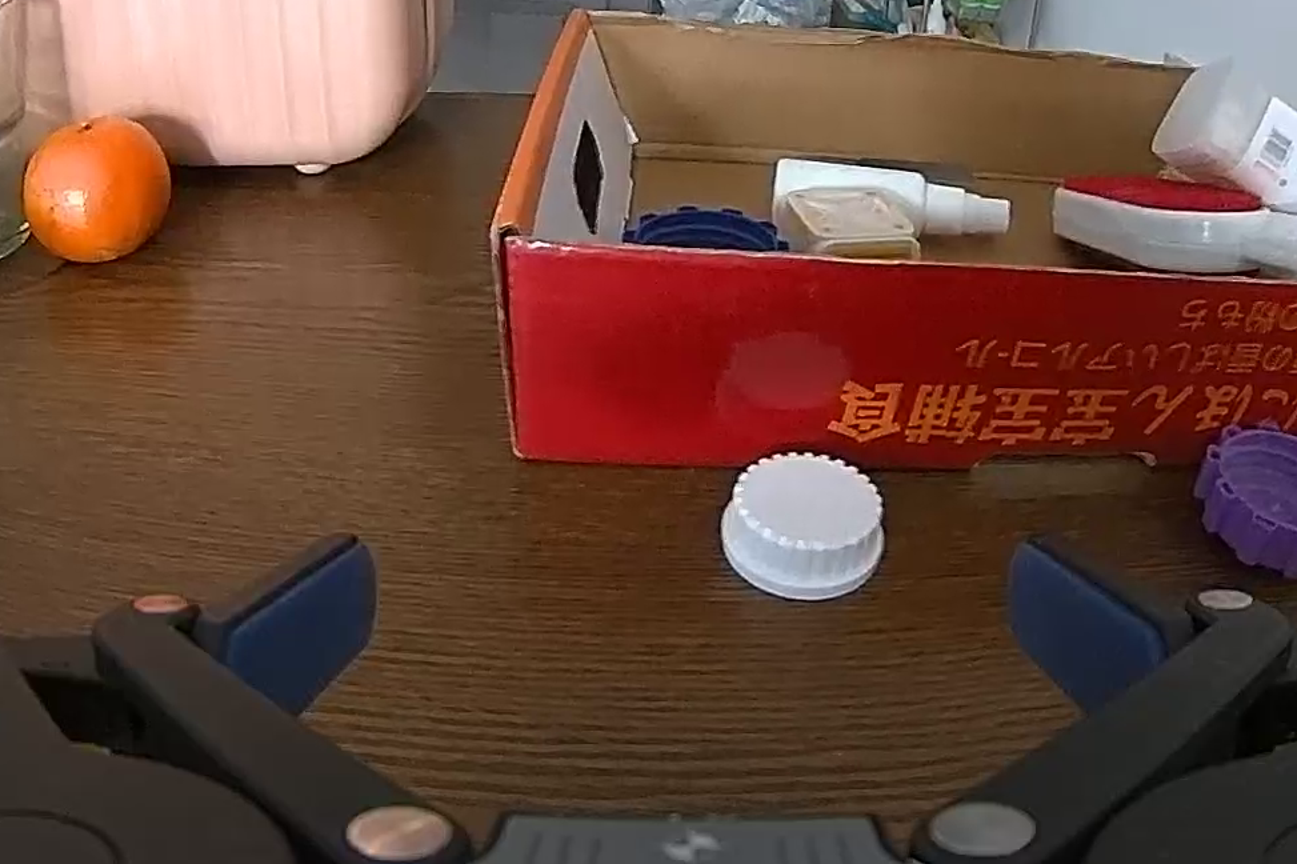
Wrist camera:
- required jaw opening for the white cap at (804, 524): 0.040 meters
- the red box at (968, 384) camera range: 0.259 meters
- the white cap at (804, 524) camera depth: 0.235 meters
